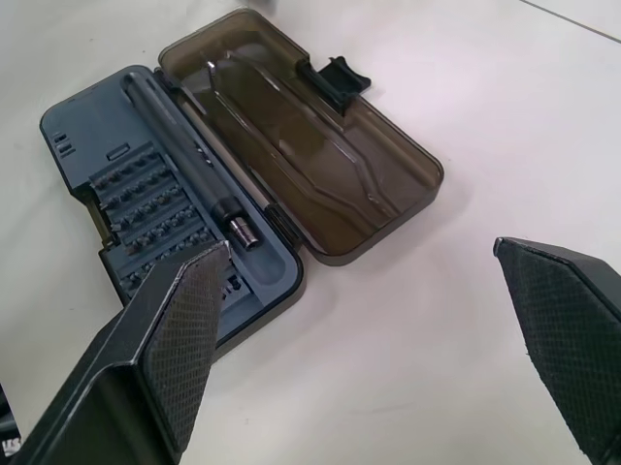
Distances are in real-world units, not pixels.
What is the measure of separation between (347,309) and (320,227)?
44 millimetres

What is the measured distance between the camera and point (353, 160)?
0.704 ft

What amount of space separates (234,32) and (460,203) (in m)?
0.203

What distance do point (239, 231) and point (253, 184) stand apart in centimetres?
3.3

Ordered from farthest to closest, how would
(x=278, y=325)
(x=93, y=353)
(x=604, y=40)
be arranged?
(x=604, y=40)
(x=278, y=325)
(x=93, y=353)

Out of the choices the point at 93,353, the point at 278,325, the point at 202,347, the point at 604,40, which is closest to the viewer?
the point at 93,353

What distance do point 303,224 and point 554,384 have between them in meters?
0.137

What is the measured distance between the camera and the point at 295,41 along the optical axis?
11.16 inches

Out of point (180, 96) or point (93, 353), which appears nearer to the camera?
point (93, 353)

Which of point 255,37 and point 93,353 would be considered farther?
point 255,37

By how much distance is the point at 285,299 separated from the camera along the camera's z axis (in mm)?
180

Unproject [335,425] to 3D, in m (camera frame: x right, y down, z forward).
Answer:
(0.012, 0.079, 0.155)

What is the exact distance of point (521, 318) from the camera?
0.299 ft

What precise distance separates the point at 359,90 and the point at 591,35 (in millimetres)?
164

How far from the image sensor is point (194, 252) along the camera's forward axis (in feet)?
0.282

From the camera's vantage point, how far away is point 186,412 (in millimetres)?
71

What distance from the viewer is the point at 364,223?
19.6cm

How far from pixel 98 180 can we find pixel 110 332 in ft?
0.637

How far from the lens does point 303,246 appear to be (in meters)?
0.197

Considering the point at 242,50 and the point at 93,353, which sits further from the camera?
the point at 242,50

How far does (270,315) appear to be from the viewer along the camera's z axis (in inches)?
7.05

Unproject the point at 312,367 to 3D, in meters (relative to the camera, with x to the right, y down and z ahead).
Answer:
(0.003, 0.060, 0.169)

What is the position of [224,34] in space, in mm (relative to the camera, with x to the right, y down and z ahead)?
(-59, -145, 279)
